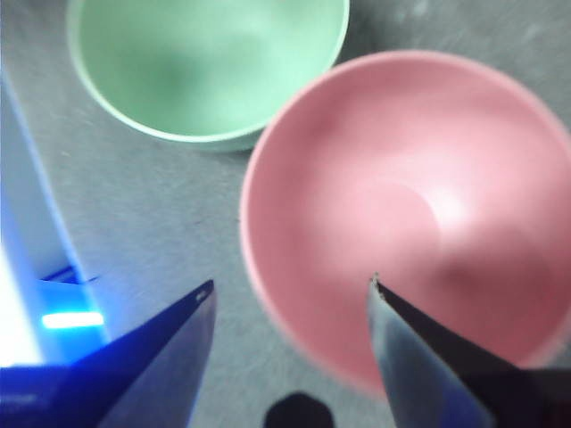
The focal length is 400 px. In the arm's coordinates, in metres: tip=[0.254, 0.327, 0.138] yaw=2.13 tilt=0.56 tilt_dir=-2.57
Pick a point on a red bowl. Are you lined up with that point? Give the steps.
Red bowl: pixel (405, 215)
Where the gripper would land: (292, 290)
Offset right in the image ≈ 0.068 m
Offset up in the image ≈ 0.044 m
Image right, in the arm's axes = (cos(yaw), sin(yaw)) = (cos(2.13), sin(2.13)) = (-0.531, 0.848)
Image up, in the arm's axes = (-sin(yaw), cos(yaw)) = (-0.848, -0.531)
Move = offset right × image right + offset up × image up = 0.068 × (-0.531, 0.848) + 0.044 × (-0.848, -0.531) = (-0.073, 0.034) m
Goal = tip + move = (0.254, 0.327) + (-0.073, 0.034) = (0.181, 0.361) m
Distance to move = √((-0.073)² + 0.034²) = 0.081 m
Lined up (within 0.02 m)? 0.081 ≥ 0.02, so no
